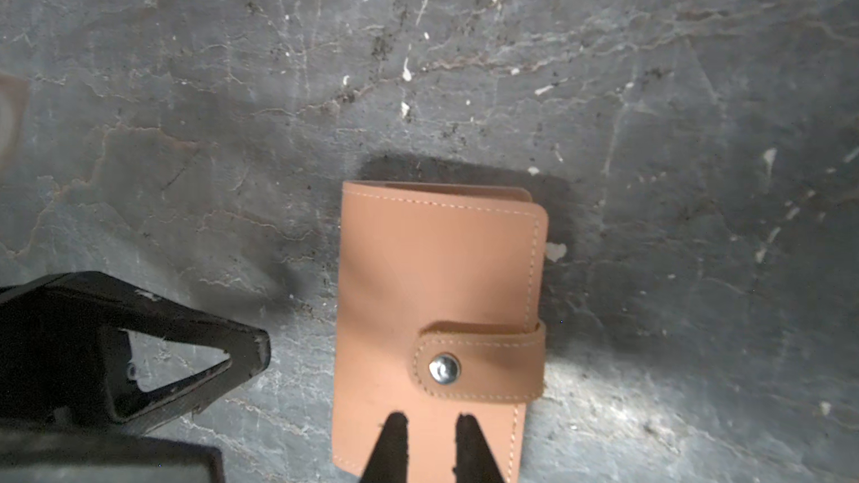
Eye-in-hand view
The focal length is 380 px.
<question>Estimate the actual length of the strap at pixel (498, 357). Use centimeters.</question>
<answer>4.4</answer>
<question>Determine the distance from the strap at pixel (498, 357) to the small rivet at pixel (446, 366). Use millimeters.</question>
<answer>17</answer>
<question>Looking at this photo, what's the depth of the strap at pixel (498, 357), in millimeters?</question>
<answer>120</answer>
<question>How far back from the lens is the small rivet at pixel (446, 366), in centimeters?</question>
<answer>12.2</answer>
